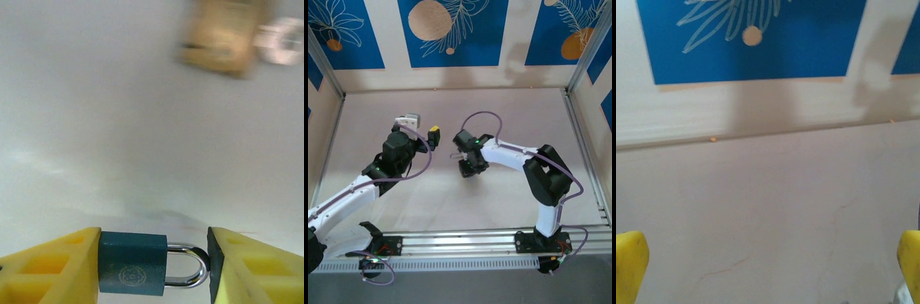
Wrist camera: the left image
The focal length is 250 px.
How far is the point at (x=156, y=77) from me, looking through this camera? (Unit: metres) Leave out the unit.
0.101
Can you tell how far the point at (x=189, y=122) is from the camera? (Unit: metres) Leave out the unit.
0.105
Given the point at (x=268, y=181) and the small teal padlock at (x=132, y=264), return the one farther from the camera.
point at (x=268, y=181)
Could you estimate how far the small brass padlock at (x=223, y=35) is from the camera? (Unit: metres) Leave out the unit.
0.083
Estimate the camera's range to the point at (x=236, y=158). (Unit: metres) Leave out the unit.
0.108
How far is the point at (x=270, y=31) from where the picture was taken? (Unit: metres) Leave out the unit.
0.093
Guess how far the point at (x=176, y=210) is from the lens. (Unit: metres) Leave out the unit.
0.117
